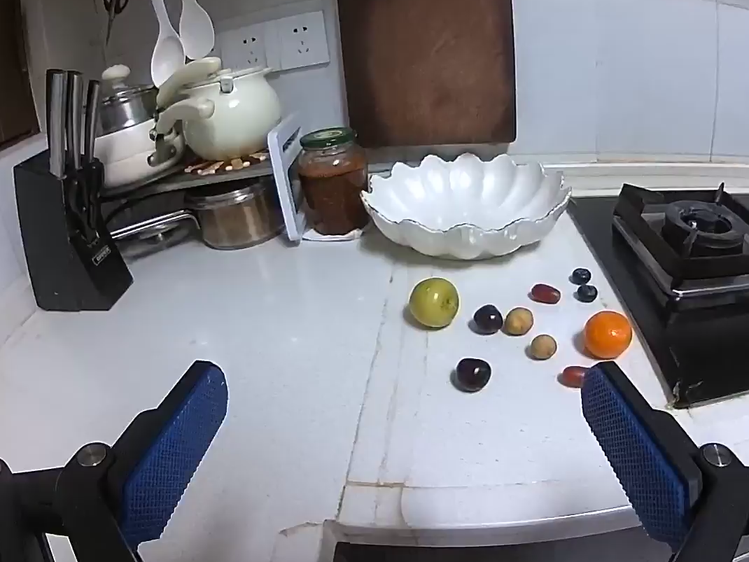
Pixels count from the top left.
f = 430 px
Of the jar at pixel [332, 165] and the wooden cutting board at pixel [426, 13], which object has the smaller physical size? the jar
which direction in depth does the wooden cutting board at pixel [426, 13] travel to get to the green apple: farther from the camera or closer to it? closer
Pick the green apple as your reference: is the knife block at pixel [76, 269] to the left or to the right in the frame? left
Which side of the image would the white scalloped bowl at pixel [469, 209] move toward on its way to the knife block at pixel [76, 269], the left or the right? left
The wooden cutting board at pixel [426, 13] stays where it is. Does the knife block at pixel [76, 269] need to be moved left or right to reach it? right
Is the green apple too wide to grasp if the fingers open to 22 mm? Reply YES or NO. YES
